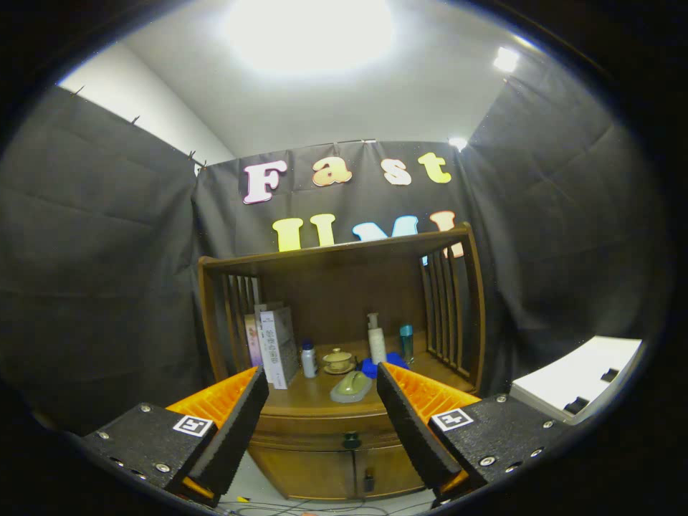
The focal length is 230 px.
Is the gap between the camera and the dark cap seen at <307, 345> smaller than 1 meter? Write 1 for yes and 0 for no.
1

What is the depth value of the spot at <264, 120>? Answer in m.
In camera coordinates, the spot at <264, 120> has a depth of 2.389 meters.

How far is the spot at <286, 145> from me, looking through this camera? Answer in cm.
Relative to the camera, the spot at <286, 145> sits at a depth of 294.1 centimeters.

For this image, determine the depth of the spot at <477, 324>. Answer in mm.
The spot at <477, 324> lies at roughly 387 millimeters from the camera.

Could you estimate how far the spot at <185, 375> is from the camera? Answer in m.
The distance between the lens and the spot at <185, 375> is 0.737 meters.

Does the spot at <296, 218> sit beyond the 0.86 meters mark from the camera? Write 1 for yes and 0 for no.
1

